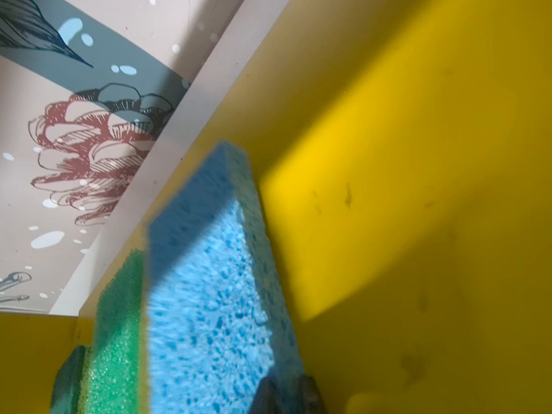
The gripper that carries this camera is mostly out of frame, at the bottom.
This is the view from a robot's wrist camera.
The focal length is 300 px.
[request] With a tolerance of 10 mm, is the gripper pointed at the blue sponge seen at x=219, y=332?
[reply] nope
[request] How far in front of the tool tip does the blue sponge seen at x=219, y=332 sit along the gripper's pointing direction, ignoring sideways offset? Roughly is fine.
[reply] Approximately 2 cm.
